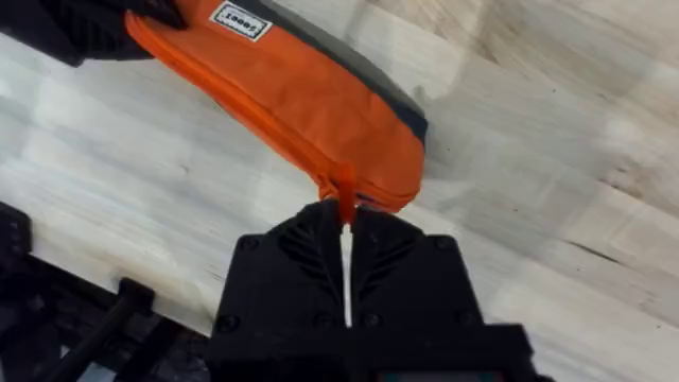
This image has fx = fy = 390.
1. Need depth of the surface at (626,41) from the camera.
Approx. 26.2 centimetres
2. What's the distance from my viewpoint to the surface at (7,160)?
Approx. 43.8 centimetres
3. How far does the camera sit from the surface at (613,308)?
Approx. 36.3 centimetres
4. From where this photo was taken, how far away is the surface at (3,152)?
Approx. 43.3 centimetres
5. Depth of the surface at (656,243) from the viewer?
Approx. 32.4 centimetres
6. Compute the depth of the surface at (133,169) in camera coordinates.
Approx. 40.5 centimetres
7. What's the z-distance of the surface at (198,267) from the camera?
Approx. 45.6 centimetres
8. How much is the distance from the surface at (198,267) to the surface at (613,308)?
Approx. 43.3 centimetres
